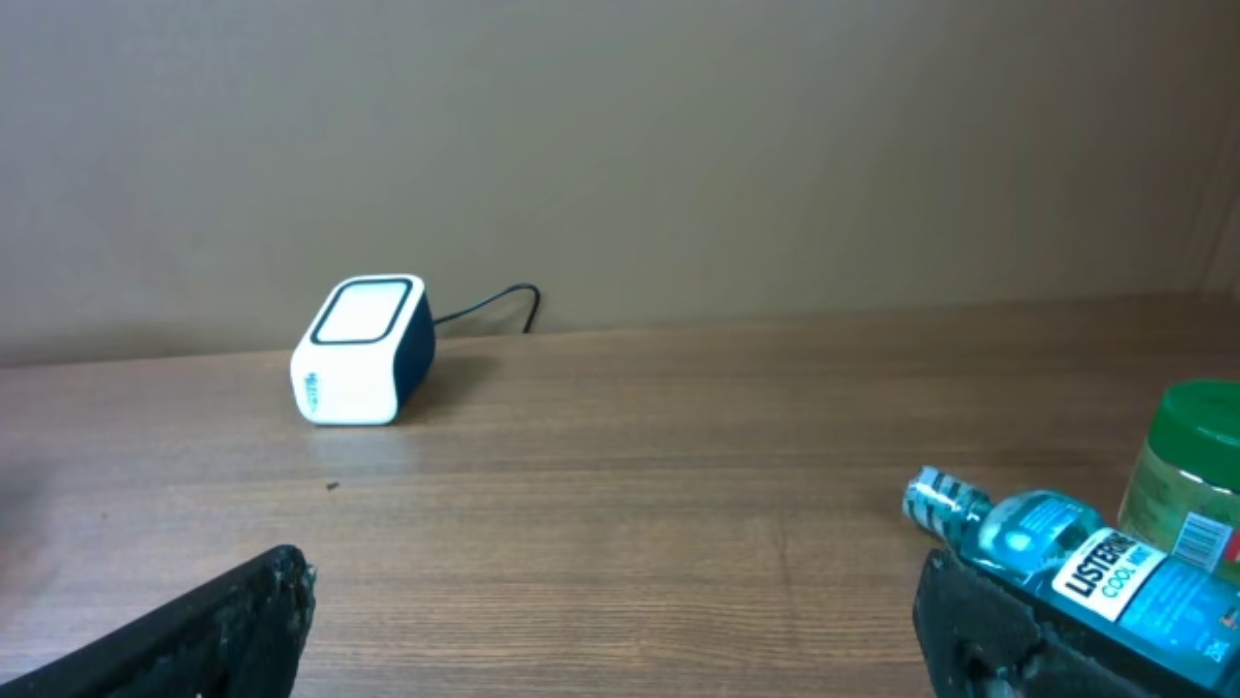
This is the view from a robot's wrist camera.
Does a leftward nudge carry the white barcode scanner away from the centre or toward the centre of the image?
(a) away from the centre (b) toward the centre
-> (a) away from the centre
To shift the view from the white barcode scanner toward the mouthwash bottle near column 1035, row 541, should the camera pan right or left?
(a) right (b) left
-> (a) right
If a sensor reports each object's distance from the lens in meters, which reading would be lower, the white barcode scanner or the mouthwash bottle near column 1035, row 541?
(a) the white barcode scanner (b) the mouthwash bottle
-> (b) the mouthwash bottle
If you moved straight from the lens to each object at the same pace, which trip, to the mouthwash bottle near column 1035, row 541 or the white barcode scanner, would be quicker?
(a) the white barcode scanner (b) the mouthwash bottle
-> (b) the mouthwash bottle
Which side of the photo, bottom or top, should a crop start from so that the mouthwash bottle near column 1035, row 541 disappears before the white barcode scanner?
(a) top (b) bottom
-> (b) bottom
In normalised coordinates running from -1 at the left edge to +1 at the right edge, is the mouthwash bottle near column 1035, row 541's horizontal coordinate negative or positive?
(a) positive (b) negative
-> (a) positive
